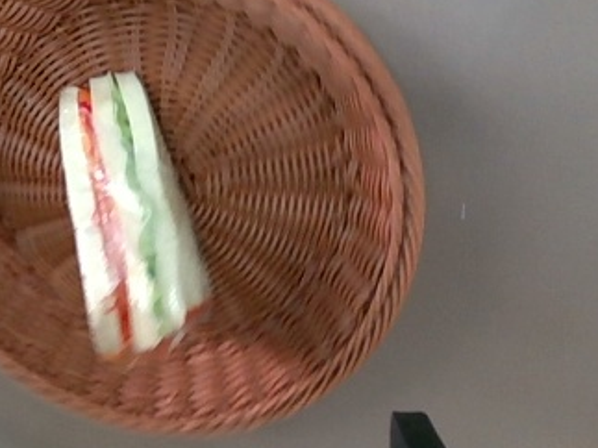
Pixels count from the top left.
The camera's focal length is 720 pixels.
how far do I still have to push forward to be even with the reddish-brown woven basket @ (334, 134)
0.249 metres forward.
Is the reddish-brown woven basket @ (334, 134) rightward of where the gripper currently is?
Yep
